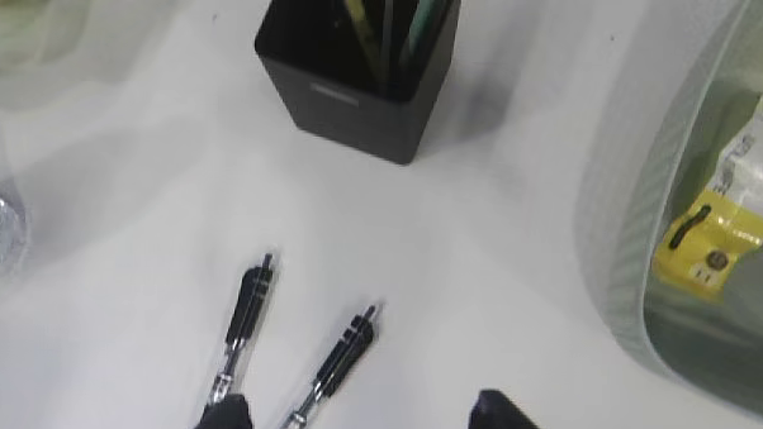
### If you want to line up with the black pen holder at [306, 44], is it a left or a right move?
Left.

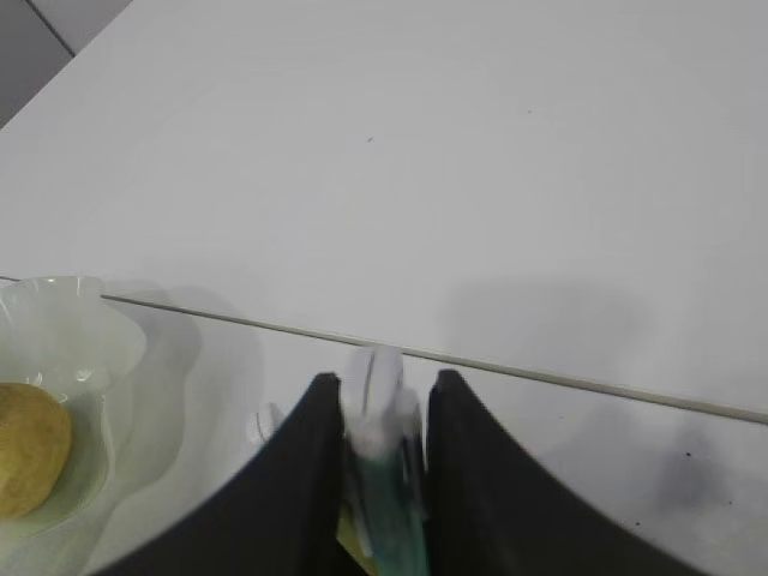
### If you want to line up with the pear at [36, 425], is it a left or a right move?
Left.

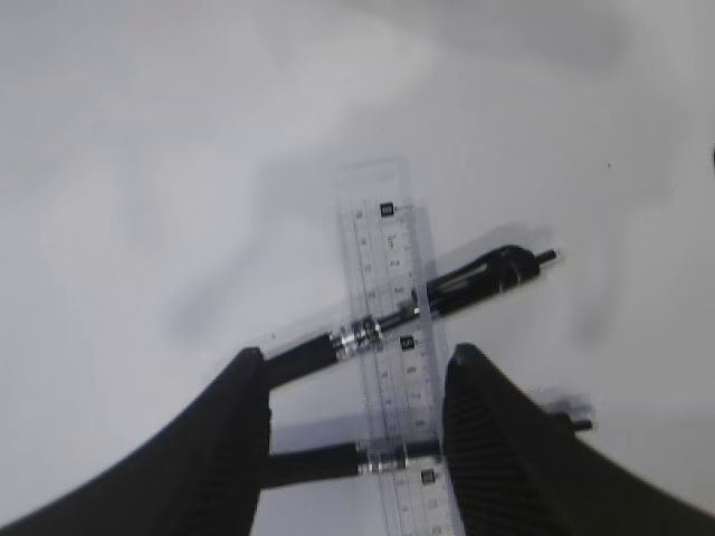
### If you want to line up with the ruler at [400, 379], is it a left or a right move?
Right.

